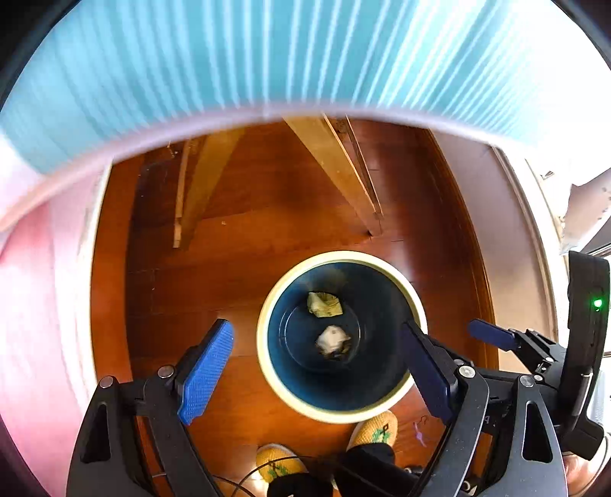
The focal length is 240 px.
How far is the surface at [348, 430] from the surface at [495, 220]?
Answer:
664 millimeters
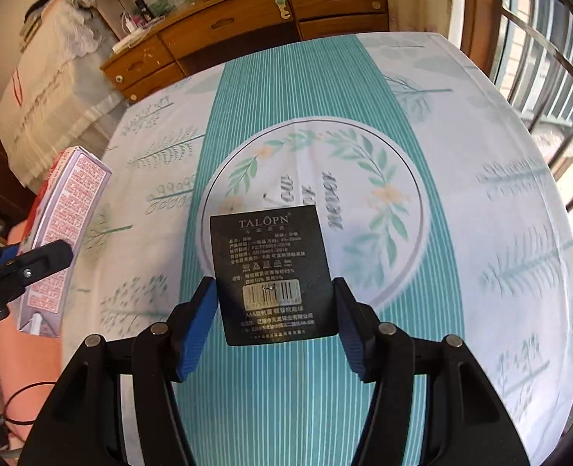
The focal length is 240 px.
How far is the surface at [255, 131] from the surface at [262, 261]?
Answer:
184 millimeters
